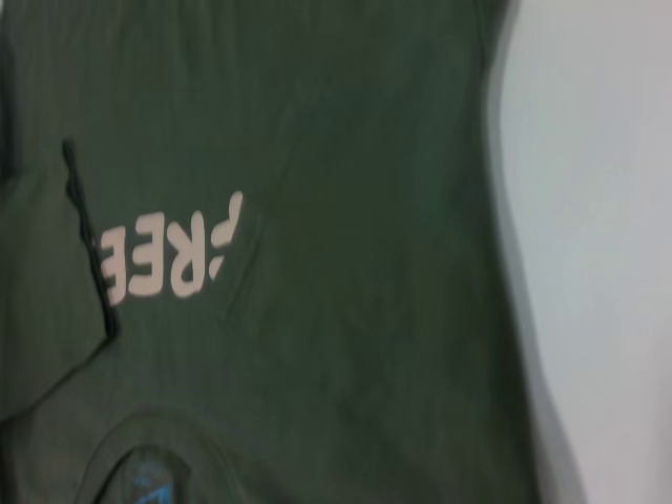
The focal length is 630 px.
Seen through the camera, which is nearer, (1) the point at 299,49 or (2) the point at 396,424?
(2) the point at 396,424

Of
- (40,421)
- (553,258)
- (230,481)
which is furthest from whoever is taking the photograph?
(40,421)

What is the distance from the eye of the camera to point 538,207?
0.25 meters

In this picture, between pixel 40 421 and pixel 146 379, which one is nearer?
pixel 146 379

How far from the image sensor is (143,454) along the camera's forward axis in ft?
1.25

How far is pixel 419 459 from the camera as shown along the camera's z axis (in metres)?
0.26

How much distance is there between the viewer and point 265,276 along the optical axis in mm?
339

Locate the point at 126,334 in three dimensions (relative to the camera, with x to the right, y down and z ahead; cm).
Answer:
(-14.0, 5.2, 41.5)

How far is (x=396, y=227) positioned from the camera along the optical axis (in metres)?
0.28

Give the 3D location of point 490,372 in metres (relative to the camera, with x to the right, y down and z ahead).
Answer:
(0.058, 0.046, 0.248)

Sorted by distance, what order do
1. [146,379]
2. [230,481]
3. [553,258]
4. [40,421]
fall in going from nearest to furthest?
1. [553,258]
2. [230,481]
3. [146,379]
4. [40,421]

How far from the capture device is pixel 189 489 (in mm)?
351

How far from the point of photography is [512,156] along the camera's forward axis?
10.15 inches

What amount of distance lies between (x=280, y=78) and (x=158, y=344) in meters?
0.18

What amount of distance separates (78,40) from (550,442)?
0.47 m

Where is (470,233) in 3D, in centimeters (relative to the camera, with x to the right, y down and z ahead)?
(5.3, -0.9, 26.2)

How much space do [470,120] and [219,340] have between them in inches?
7.20

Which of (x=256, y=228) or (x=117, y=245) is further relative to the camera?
(x=117, y=245)

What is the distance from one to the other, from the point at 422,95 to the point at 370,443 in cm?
15.6

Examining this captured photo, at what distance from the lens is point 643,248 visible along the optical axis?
0.22m

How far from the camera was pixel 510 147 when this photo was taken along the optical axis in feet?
0.85

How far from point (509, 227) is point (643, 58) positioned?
76mm

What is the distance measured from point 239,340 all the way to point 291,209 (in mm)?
77
